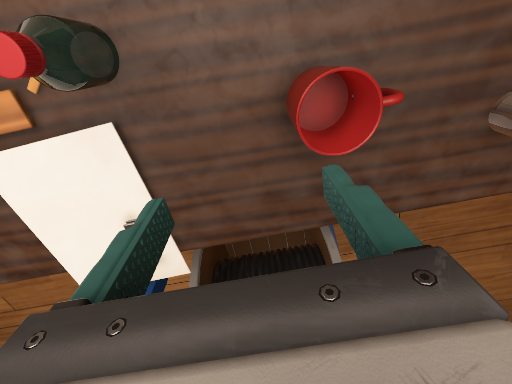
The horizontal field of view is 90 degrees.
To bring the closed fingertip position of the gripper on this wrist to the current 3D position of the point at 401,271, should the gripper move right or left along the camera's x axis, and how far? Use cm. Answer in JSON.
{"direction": "right", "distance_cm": 4.0}

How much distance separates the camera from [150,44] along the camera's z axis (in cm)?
31.0

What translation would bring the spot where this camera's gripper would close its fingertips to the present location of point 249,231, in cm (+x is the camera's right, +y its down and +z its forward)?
(-0.5, 6.7, 29.7)

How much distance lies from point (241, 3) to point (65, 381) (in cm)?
35.4

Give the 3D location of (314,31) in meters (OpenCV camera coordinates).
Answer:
(0.071, -0.195, 0.309)

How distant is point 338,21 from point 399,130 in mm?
173

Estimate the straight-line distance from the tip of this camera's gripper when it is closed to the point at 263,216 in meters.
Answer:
0.286

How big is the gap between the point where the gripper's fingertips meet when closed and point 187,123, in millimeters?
244

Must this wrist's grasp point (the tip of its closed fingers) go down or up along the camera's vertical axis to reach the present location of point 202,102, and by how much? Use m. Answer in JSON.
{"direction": "up", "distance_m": 0.124}

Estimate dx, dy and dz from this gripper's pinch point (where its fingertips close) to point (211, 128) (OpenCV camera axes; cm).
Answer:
(-5.7, -9.3, 20.9)

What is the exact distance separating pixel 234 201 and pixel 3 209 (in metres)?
0.376

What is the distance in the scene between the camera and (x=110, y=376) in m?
0.050

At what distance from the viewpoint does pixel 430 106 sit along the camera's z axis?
356mm

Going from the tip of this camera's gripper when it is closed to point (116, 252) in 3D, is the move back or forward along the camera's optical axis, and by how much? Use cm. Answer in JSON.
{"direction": "back", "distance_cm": 4.4}

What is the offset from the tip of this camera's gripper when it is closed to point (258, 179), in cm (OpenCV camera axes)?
(1.1, -2.2, 24.9)

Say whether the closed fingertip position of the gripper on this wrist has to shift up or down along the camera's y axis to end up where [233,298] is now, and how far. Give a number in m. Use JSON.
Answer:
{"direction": "down", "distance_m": 0.023}

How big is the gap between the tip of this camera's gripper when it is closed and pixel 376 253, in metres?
0.085

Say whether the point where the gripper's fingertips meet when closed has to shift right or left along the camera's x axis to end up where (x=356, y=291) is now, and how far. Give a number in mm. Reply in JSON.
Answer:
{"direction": "right", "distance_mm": 29}

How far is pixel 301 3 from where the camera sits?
296 millimetres

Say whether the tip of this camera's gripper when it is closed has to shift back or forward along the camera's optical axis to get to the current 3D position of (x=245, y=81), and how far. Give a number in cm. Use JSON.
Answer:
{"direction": "forward", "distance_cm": 18.1}
